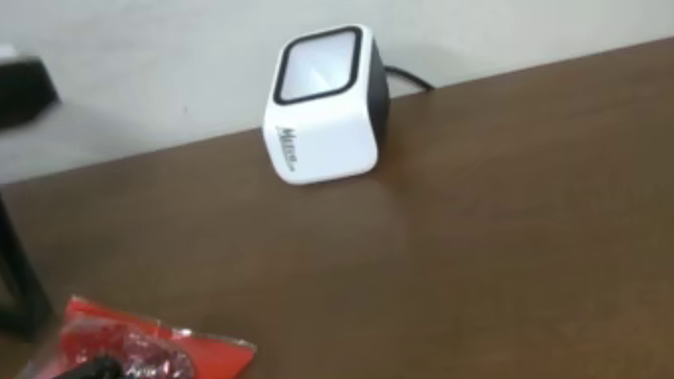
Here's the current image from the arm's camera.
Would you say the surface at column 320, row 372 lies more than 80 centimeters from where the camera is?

Nope

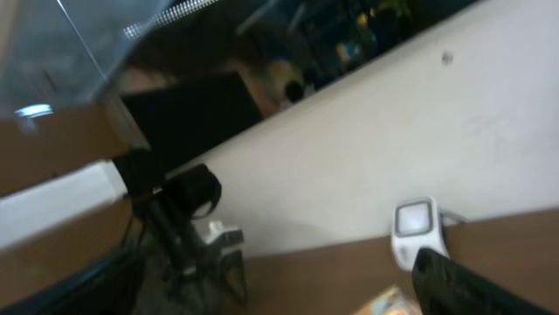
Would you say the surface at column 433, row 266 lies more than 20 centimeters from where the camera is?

Nope

